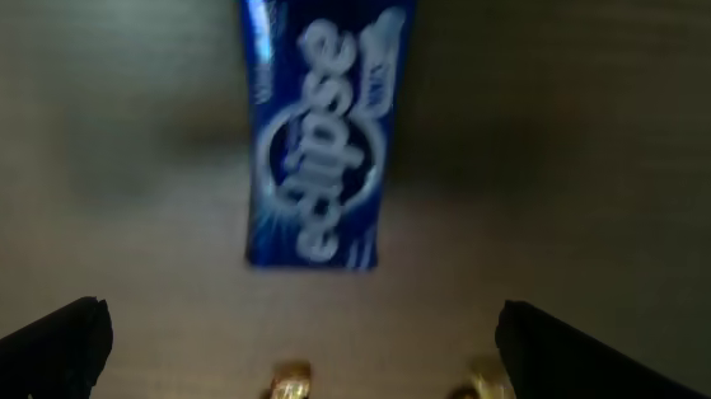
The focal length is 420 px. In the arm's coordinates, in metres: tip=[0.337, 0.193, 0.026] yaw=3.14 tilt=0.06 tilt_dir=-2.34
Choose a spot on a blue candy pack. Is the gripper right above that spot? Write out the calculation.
Blue candy pack: at (321, 126)
Going straight down, the gripper lands at: (307, 260)
Offset right in the picture ≈ 0.002 m
Offset up in the picture ≈ 0.039 m
Picture right, in the arm's axes = (cos(yaw), sin(yaw)) = (cos(3.14), sin(3.14)) = (-1.000, 0.002)
Picture up, in the arm's axes = (-sin(yaw), cos(yaw)) = (-0.002, -1.000)
Move = offset right × picture right + offset up × picture up = 0.002 × (-1.000, 0.002) + 0.039 × (-0.002, -1.000) = (-0.002, -0.039) m
New position = tip + move = (0.337, 0.193) + (-0.002, -0.039) = (0.335, 0.154) m
Distance to move = √((-0.002)² + (-0.039)²) = 0.039 m
Lined up (within 0.02 m)? 0.039 ≥ 0.02, so no
